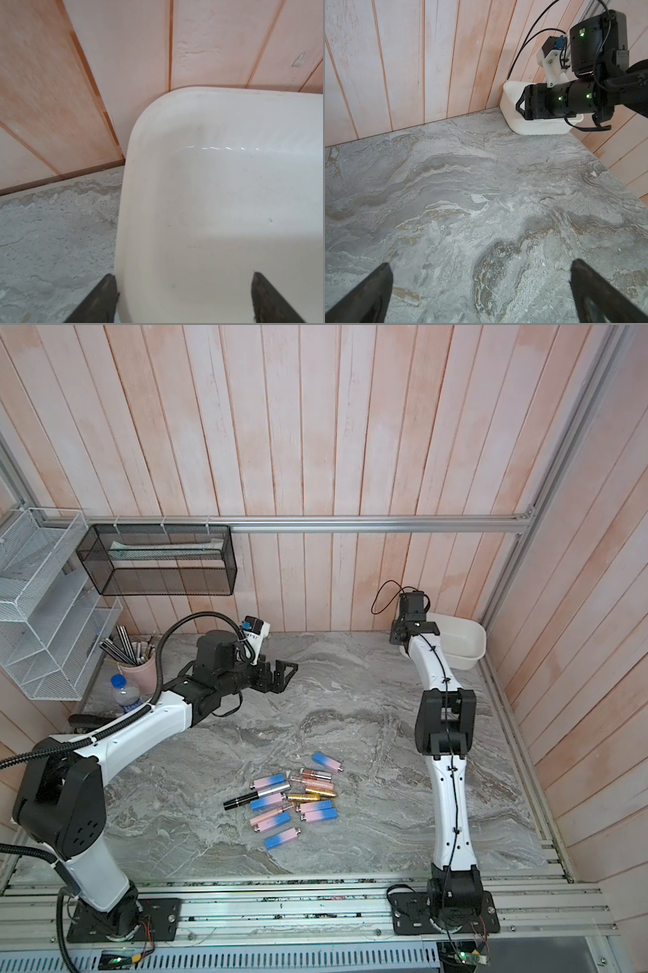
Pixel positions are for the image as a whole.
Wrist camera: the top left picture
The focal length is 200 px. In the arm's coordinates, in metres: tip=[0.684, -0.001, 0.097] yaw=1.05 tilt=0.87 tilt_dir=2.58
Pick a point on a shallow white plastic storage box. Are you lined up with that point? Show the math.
Shallow white plastic storage box: pixel (220, 97)
Going straight down, the gripper lands at: (182, 276)
Error right in the image ~ 0.026 m
Error up in the image ~ 0.118 m
Image right, in the arm's axes = (cos(yaw), sin(yaw)) = (cos(1.05), sin(1.05)) = (0.498, 0.867)
Image up, in the arm's axes = (-sin(yaw), cos(yaw)) = (-0.867, 0.498)
Move = error right * image right + error up * image up = 0.026 * (0.498, 0.867) + 0.118 * (-0.867, 0.498) = (-0.089, 0.081) m
Goal = tip + move = (0.684, -0.001) + (-0.089, 0.081) = (0.595, 0.080) m
Distance to move = sqrt((-0.089)**2 + 0.081**2) = 0.120 m
Lined up (within 0.02 m)? 0.120 >= 0.02, so no
